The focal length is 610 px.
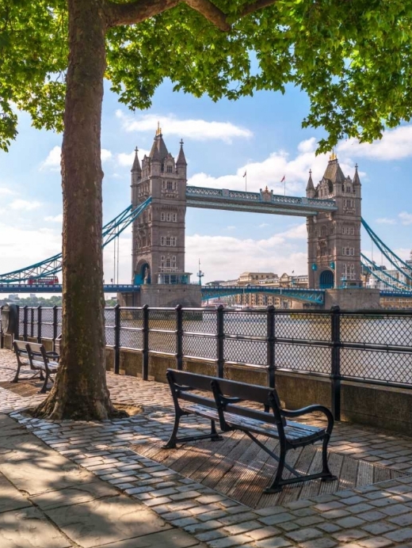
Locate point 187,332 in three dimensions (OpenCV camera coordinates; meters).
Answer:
(-0.28, 0.89, 9.27)

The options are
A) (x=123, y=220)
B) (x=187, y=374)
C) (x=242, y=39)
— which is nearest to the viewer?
(x=187, y=374)

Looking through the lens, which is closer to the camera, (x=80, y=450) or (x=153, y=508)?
(x=153, y=508)

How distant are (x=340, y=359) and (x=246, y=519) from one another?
327 centimetres

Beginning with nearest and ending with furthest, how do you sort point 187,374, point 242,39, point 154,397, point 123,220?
point 187,374, point 154,397, point 242,39, point 123,220

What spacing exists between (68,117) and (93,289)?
1.95m

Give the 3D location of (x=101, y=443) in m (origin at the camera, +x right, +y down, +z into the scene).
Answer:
(-0.92, 1.48, 5.32)

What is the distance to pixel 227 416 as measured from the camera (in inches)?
186

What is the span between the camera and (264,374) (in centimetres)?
763

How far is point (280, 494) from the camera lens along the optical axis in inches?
152

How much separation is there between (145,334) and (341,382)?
15.1ft

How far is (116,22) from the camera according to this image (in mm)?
7345

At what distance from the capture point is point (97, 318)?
6754 millimetres

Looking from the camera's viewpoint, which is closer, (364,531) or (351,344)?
(364,531)

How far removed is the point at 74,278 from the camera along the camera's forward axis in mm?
6709

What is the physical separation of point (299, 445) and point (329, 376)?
256 cm

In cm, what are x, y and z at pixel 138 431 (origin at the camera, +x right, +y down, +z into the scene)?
(-65, 150, 583)

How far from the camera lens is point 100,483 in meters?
4.08

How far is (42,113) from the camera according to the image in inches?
492

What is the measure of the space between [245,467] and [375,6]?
4.42 metres

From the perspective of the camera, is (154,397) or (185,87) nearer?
(154,397)

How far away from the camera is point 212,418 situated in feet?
15.6

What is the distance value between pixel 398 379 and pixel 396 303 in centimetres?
7622
